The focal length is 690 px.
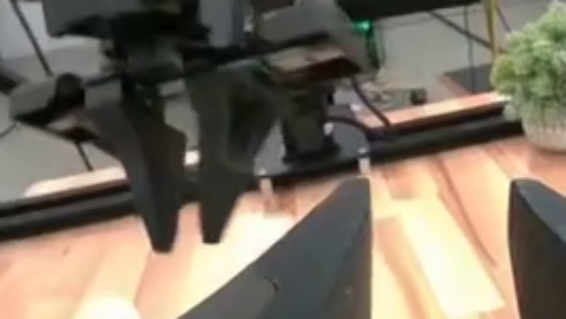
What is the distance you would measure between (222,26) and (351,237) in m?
0.26

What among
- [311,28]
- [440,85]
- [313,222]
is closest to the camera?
[313,222]

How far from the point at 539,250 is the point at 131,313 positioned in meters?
0.52

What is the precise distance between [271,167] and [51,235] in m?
0.24

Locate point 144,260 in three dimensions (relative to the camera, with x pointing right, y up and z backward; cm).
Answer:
(-12.2, -9.0, -65.9)

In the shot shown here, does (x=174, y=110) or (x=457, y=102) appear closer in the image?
(x=174, y=110)

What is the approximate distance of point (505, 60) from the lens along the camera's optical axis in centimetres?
65.6

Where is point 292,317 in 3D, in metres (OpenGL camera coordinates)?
(0.001, -0.014, -0.065)

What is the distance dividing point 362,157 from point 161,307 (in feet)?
0.87

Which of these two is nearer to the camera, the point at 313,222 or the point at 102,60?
the point at 313,222

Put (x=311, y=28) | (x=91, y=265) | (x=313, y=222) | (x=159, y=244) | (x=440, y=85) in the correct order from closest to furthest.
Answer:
(x=313, y=222), (x=311, y=28), (x=159, y=244), (x=91, y=265), (x=440, y=85)

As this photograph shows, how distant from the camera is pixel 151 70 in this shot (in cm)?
33.9

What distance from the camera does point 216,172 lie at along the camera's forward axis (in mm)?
327

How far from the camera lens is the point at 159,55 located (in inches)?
13.17

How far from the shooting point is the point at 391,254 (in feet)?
1.83

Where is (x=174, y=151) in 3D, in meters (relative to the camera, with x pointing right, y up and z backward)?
(-0.054, 0.005, -0.363)

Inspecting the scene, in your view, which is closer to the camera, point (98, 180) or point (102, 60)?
point (102, 60)

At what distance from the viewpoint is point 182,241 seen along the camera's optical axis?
0.68 m

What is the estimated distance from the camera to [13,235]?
30.57 inches

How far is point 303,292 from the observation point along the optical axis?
70 millimetres

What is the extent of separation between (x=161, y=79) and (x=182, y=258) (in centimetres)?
32.9

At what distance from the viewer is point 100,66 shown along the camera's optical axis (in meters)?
0.35
